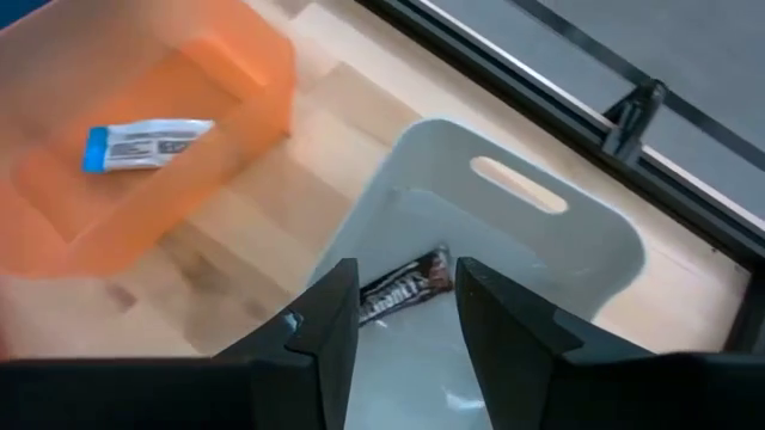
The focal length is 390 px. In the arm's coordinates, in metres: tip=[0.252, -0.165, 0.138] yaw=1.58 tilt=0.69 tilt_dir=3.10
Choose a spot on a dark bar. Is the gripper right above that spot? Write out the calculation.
Dark bar: pixel (404, 287)
Going straight down, the gripper lands at: (389, 314)
Gap right in the picture ≈ 0.008 m
Gap up in the picture ≈ 0.017 m
Picture right, in the arm's axes = (cos(yaw), sin(yaw)) = (cos(1.58), sin(1.58)) = (-0.009, 1.000)
Picture up, in the arm's axes = (-sin(yaw), cos(yaw)) = (-1.000, -0.009)
Move = gap right × picture right + gap up × picture up = 0.008 × (-0.009, 1.000) + 0.017 × (-1.000, -0.009) = (-0.017, 0.008) m
Goal = tip + move = (0.252, -0.165) + (-0.017, 0.008) = (0.235, -0.157) m
Distance to move = √((-0.017)² + 0.008²) = 0.019 m
Lined up (within 0.02 m)? 0.019 < 0.02, so yes
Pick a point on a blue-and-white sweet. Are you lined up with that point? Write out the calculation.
Blue-and-white sweet: pixel (147, 142)
Going straight down, the gripper lands at: (389, 314)
Gap right in the picture ≈ -0.157 m
Gap up in the picture ≈ 0.104 m
Picture right, in the arm's axes = (cos(yaw), sin(yaw)) = (cos(1.58), sin(1.58)) = (-0.009, 1.000)
Picture up, in the arm's axes = (-sin(yaw), cos(yaw)) = (-1.000, -0.009)
Move = gap right × picture right + gap up × picture up = -0.157 × (-0.009, 1.000) + 0.104 × (-1.000, -0.009) = (-0.103, -0.158) m
Goal = tip + move = (0.252, -0.165) + (-0.103, -0.158) = (0.149, -0.323) m
Distance to move = √((-0.103)² + (-0.158)²) = 0.189 m
Lined up (within 0.02 m)? 0.189 ≥ 0.02, so no
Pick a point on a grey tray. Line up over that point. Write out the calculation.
Grey tray: pixel (574, 258)
Going straight down, the gripper lands at: (389, 314)
Gap right in the picture ≈ 0.105 m
Gap up in the picture ≈ 0.030 m
Picture right, in the arm's axes = (cos(yaw), sin(yaw)) = (cos(1.58), sin(1.58)) = (-0.009, 1.000)
Picture up, in the arm's axes = (-sin(yaw), cos(yaw)) = (-1.000, -0.009)
Move = gap right × picture right + gap up × picture up = 0.105 × (-0.009, 1.000) + 0.030 × (-1.000, -0.009) = (-0.031, 0.105) m
Goal = tip + move = (0.252, -0.165) + (-0.031, 0.105) = (0.221, -0.060) m
Distance to move = √((-0.031)² + 0.105²) = 0.109 m
Already lined up (within 0.02 m)? 0.109 ≥ 0.02, so no
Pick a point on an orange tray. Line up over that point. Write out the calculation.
Orange tray: pixel (239, 72)
Going straight down, the gripper lands at: (389, 314)
Gap right in the picture ≈ -0.112 m
Gap up in the picture ≈ 0.175 m
Picture right, in the arm's axes = (cos(yaw), sin(yaw)) = (cos(1.58), sin(1.58)) = (-0.009, 1.000)
Picture up, in the arm's axes = (-sin(yaw), cos(yaw)) = (-1.000, -0.009)
Move = gap right × picture right + gap up × picture up = -0.112 × (-0.009, 1.000) + 0.175 × (-1.000, -0.009) = (-0.174, -0.114) m
Goal = tip + move = (0.252, -0.165) + (-0.174, -0.114) = (0.078, -0.279) m
Distance to move = √((-0.174)² + (-0.114)²) = 0.208 m
Already lined up (within 0.02 m)? 0.208 ≥ 0.02, so no
